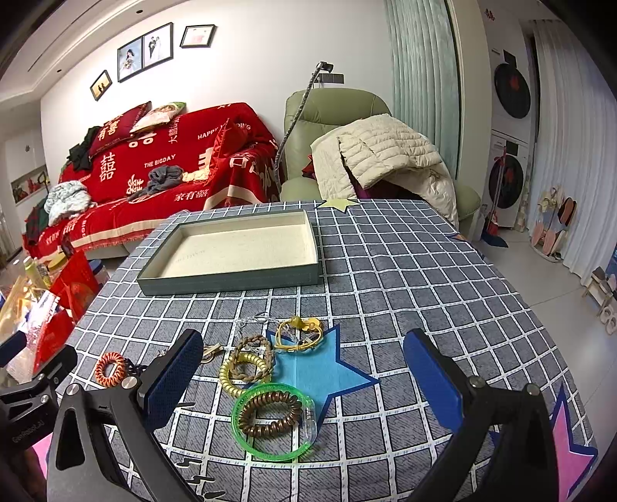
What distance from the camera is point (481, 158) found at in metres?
1.070

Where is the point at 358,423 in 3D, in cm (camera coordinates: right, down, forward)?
(5.0, 14.1, 17.2)

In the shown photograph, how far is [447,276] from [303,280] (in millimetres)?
232

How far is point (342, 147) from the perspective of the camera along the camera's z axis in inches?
32.15

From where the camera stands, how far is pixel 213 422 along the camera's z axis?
0.573 feet

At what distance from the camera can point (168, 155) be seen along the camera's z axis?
4.878ft

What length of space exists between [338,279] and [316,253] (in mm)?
50

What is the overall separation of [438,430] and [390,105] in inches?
84.26

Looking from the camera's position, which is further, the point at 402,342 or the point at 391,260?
the point at 391,260

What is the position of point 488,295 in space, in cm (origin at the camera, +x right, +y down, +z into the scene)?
(28.9, 5.0, 28.2)

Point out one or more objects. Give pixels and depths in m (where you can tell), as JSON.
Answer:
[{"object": "empty grey tray", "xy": [231, 279], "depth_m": 0.321}, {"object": "brown coil tie", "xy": [270, 414]}, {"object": "yellow cord bracelet", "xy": [300, 333]}, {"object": "orange spiral hair tie", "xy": [111, 369]}, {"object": "clear bead chain", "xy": [256, 319]}, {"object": "yellow coil tie", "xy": [243, 373]}]

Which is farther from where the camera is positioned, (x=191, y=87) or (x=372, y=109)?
(x=191, y=87)

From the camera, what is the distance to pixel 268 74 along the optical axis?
143.7 centimetres

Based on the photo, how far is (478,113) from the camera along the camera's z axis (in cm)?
90.3

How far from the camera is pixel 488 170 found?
1263 millimetres

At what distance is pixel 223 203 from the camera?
1.072 m

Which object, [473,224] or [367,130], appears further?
[473,224]

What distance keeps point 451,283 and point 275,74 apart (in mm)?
1952
